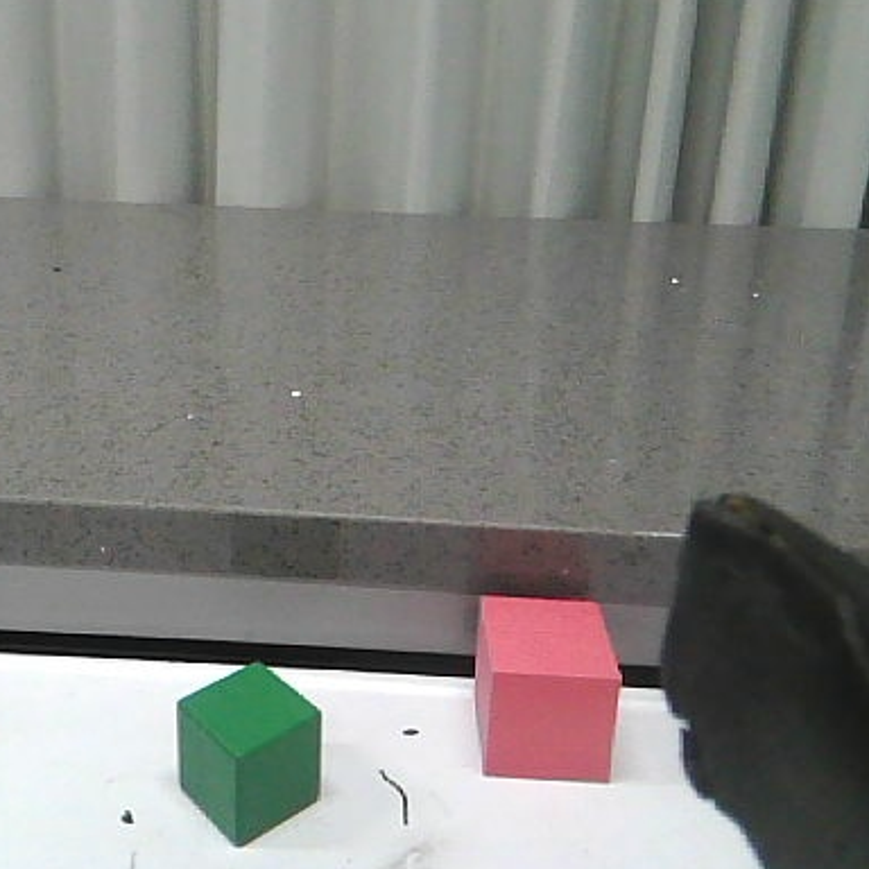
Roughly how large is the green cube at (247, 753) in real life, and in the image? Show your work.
Actual size ≈ 7.4 cm
Opposite edges: (182, 786), (320, 718)
Size in pixels = √((320 - 182)² + (786 - 718)²) = 154 px
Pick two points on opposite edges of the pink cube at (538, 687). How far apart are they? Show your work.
Actual size ≈ 6.6 cm
Opposite edges: (475, 685), (617, 691)
Size in pixels = √((617 - 475)² + (691 - 685)²) = 142 px
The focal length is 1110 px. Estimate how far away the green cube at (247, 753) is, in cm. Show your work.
Distance = focal length × actual size / size in pixels = 1110 × 7.4 / 154 = 53.3 cm
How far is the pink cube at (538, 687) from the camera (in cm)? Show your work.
Distance = focal length × actual size / size in pixels = 1110 × 6.6 / 142 = 51.6 cm
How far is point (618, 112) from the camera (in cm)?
116.1
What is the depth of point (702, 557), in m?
0.092
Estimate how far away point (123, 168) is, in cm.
118.9
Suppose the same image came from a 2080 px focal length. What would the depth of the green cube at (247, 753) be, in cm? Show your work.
Distance = focal length × actual size / size in pixels = 2080 × 7.4 / 154 = 99.9 cm
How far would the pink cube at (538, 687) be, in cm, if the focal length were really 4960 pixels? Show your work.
Distance = focal length × actual size / size in pixels = 4960 × 6.6 / 142 = 230.5 cm
